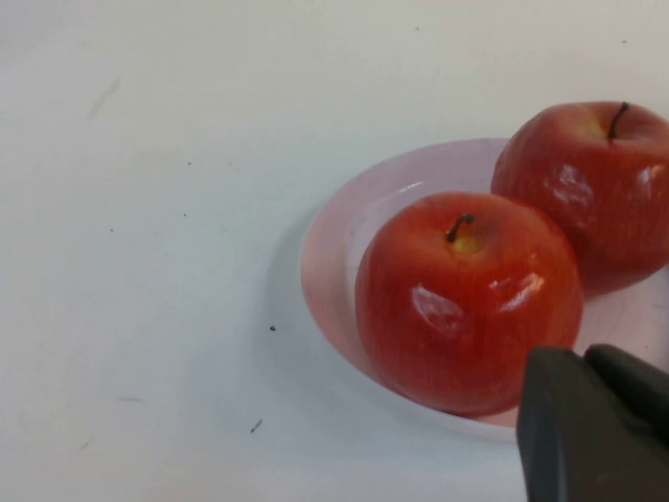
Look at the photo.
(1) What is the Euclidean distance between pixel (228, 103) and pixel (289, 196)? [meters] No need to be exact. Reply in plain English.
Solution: The segment joining pixel (228, 103) and pixel (289, 196) has a length of 0.13 m.
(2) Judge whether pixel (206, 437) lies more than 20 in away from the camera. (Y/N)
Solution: N
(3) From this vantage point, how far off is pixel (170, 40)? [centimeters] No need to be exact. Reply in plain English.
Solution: From the lens, pixel (170, 40) is about 54 cm away.
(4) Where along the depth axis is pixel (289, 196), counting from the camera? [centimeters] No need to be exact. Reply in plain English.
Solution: Looking through the camera, pixel (289, 196) is about 36 cm away.
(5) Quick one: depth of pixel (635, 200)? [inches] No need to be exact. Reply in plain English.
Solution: The camera sees pixel (635, 200) at a depth of 9 in.
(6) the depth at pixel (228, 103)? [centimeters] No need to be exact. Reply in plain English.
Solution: From the viewpoint of this photo, pixel (228, 103) is 45 cm away.
